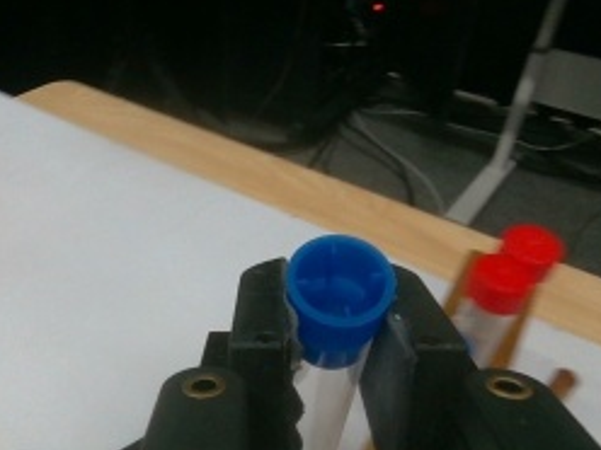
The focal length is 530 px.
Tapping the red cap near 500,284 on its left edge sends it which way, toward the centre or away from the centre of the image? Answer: away from the centre
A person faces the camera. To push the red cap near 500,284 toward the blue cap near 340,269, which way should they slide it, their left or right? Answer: right
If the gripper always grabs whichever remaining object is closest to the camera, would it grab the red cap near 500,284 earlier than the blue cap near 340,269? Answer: no
